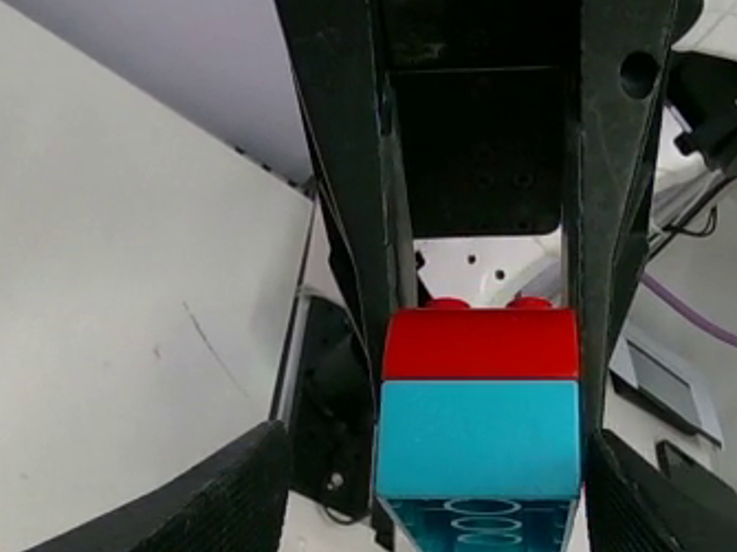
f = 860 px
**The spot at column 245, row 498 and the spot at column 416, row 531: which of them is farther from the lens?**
the spot at column 416, row 531

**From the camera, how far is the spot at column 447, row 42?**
~193 millimetres

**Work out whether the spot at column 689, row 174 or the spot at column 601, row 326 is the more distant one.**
the spot at column 689, row 174

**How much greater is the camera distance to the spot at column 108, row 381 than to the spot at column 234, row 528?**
~455 millimetres

